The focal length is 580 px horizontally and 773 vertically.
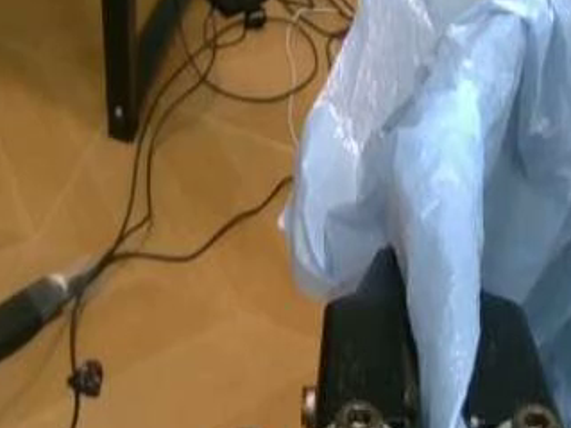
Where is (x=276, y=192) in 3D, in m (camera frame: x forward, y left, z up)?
(1.315, 0.014, 0.034)

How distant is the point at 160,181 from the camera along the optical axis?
1.278 meters

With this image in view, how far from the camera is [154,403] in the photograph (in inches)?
39.14

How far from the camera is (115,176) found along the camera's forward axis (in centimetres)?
126.8

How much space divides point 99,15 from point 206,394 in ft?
2.885

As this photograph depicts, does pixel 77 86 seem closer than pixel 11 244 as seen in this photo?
No

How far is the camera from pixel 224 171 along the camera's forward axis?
52.26 inches

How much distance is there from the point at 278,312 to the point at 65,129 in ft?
1.833

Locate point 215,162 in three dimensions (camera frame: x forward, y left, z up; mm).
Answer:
(1336, 148, 84)

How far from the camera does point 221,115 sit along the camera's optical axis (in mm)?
1428

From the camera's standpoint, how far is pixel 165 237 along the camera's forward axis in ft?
3.926

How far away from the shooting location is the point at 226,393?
40.26 inches

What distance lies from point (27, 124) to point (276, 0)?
2.458ft

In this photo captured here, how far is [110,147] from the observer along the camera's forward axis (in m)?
1.314

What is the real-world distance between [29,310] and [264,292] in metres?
0.405

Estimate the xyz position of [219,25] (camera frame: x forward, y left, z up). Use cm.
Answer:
(163.1, 16.8, 37.4)

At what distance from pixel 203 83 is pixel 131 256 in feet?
1.491

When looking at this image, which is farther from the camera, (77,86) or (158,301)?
(77,86)

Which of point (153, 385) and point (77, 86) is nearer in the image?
point (153, 385)

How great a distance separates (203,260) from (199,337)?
14.1cm

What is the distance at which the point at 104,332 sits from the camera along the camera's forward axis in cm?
105.8
